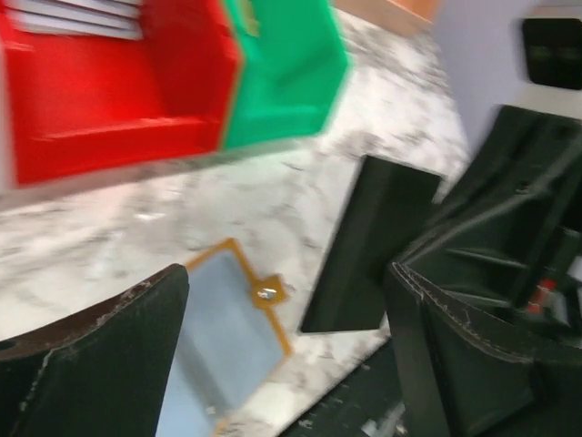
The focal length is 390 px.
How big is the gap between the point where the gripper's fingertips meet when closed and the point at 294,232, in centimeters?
19.5

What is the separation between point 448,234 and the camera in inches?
7.27

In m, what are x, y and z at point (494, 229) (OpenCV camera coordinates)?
(0.102, 0.006, 0.194)

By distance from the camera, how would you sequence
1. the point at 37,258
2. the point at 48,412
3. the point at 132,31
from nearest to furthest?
the point at 48,412 → the point at 37,258 → the point at 132,31

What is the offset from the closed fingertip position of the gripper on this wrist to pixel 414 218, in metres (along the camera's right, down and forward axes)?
(0.059, -0.021, 0.034)

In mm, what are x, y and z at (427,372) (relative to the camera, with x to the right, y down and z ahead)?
(35, 40, 99)

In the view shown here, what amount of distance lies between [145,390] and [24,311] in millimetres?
130

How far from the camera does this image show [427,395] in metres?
0.099

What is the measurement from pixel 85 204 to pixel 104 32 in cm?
11.6

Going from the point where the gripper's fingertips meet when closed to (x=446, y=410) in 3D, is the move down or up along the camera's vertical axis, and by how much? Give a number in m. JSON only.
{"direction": "down", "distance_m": 0.023}

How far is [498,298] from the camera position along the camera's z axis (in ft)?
0.662

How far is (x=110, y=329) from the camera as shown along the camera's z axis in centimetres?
8.8

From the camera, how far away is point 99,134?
0.646 feet

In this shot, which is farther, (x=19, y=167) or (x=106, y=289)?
(x=106, y=289)

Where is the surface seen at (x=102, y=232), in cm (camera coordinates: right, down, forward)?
(-11.0, 0.8, 23.3)

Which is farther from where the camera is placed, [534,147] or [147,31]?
[147,31]

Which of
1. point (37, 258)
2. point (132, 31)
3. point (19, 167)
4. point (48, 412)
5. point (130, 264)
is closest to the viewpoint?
point (48, 412)

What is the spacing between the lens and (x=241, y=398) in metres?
0.271

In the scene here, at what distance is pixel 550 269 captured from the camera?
0.194 meters

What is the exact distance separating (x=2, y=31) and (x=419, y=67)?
0.591m

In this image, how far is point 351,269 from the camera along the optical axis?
175 millimetres

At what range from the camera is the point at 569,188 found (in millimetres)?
189

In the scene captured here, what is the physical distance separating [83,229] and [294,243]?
16.7 cm

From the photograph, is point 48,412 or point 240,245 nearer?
point 48,412

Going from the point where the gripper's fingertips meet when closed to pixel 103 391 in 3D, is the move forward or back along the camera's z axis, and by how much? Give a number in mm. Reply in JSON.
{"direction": "back", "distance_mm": 63}

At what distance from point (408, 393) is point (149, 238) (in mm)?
189

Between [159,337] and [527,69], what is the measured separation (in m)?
0.241
